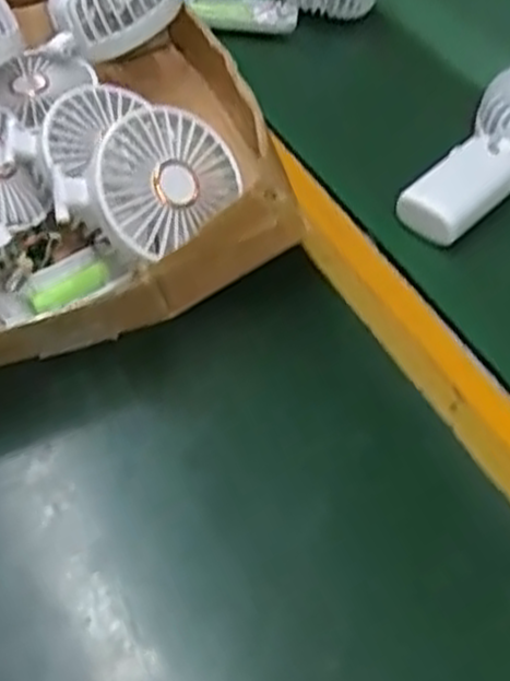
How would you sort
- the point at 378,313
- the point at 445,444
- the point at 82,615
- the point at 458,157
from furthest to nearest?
the point at 458,157
the point at 378,313
the point at 445,444
the point at 82,615

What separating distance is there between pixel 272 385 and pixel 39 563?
0.154 meters

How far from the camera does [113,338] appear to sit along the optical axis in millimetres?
470

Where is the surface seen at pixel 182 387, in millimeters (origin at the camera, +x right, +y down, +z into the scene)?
(-40, 26, 467)

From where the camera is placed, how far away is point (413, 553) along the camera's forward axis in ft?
1.299

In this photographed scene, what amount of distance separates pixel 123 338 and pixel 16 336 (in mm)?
69

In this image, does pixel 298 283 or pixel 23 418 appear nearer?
pixel 23 418

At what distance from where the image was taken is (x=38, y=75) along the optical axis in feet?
1.857

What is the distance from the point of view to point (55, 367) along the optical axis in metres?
0.463

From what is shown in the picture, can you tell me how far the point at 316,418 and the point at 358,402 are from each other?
0.080 feet

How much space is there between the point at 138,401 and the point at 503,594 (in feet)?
0.686

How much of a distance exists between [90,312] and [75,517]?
104 mm

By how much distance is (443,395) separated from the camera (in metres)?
0.454

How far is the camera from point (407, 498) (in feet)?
1.364

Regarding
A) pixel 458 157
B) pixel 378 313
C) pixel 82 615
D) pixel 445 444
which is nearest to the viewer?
pixel 82 615

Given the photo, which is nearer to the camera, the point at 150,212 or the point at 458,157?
the point at 150,212

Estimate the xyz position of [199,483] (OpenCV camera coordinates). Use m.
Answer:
(-0.028, 0.072, 0.424)

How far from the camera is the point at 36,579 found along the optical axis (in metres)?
0.383

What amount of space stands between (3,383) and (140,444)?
83 millimetres

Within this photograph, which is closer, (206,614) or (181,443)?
(206,614)

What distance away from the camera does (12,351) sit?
1.434ft

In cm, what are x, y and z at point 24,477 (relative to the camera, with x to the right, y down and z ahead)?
(-11.6, 6.9, 42.3)

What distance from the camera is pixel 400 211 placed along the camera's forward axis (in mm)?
558
